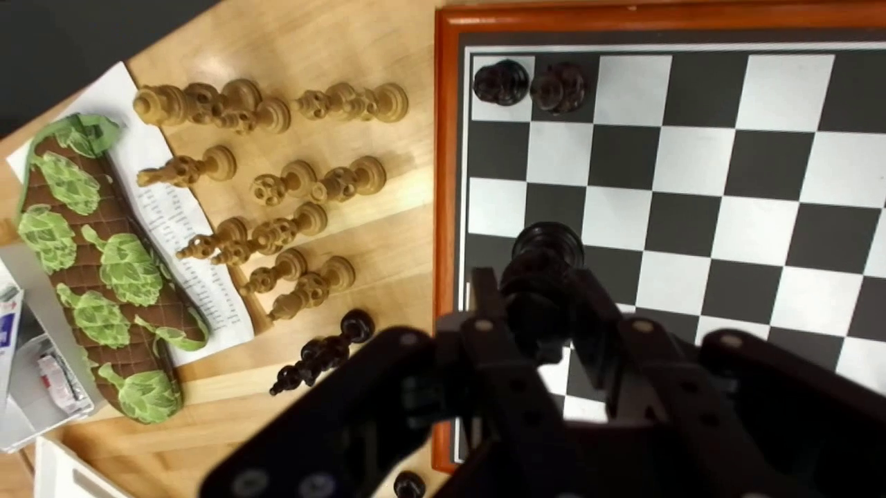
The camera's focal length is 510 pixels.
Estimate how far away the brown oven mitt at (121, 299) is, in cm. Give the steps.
Physical span ≈ 30.7 cm
Opposite edges: (45, 127), (172, 414)
Span in the image = √((172 − 45)² + (414 − 127)²) = 314 px
Depth = focal length × physical span ÷ span in the image = 510 × 30.7 ÷ 314 = 49.9 cm
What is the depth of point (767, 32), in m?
0.279
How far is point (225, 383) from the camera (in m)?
0.530
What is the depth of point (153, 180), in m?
0.373
